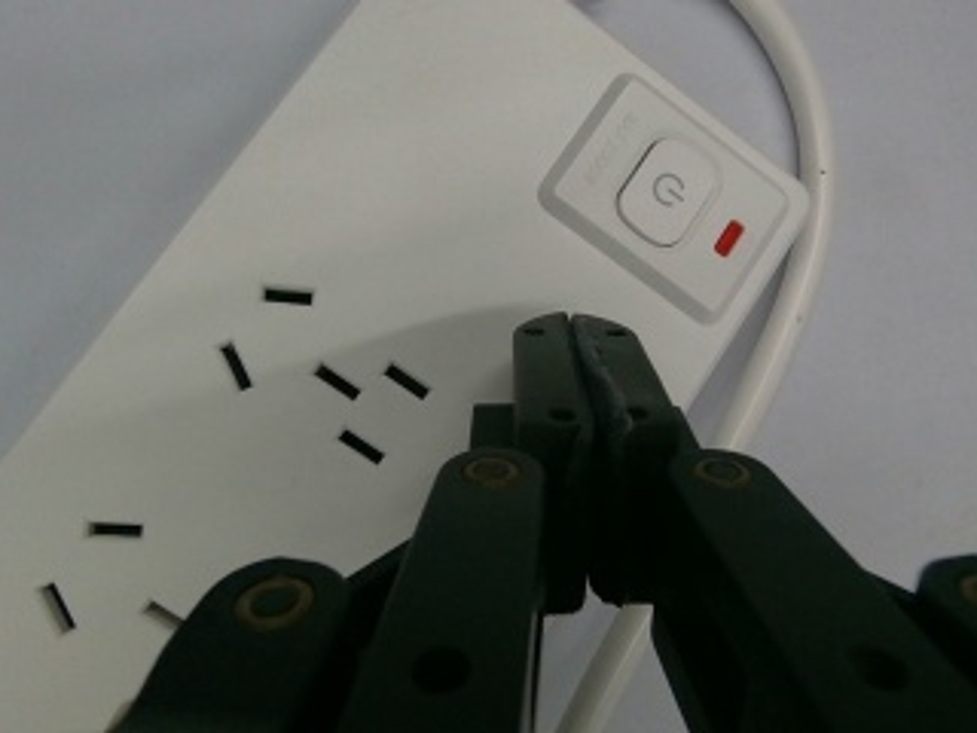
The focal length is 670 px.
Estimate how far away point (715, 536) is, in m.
0.064
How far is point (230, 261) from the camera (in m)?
0.105
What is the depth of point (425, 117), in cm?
11.1
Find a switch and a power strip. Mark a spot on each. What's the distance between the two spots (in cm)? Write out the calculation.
Switch: at (664, 196), depth ≈ 11.4 cm
Power strip: at (428, 209), depth ≈ 11.0 cm
Gap across the image ≈ 4.0 cm
Depth gap = 11.4 - 11.0 = 0.4 cm
Straight-line distance = √(gap across the image² + depth gap²) = √(4.0² + 0.4²) = 4.0 cm
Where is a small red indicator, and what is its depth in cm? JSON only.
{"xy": [731, 236], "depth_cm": 11.7}
